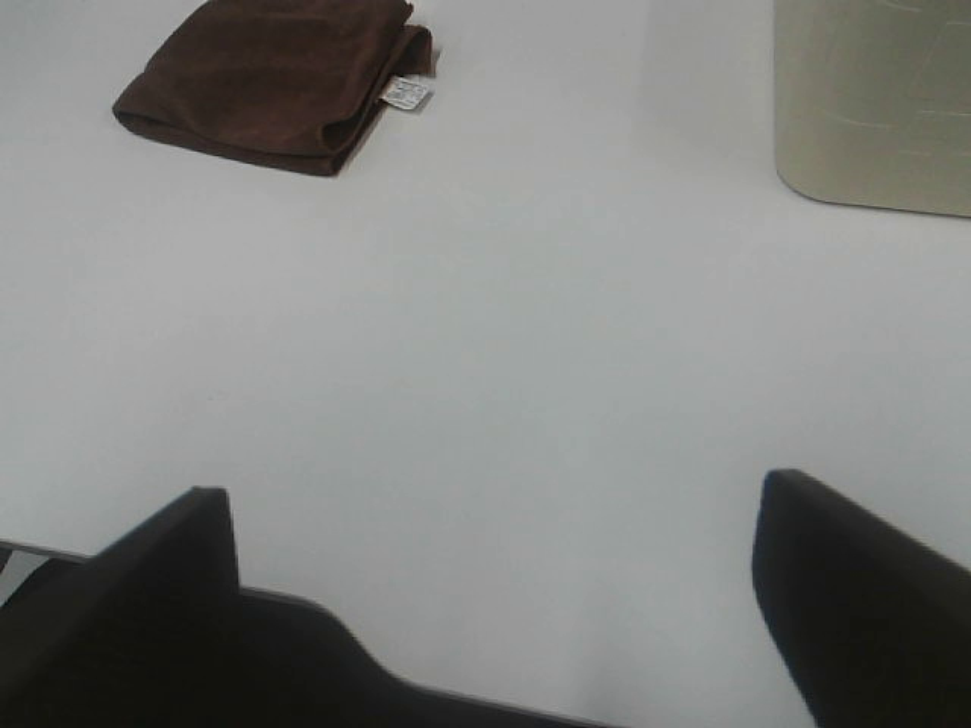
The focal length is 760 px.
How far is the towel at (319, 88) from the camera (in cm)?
48.9
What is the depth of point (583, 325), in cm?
39.9
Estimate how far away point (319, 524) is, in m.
0.35
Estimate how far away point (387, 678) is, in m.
0.31
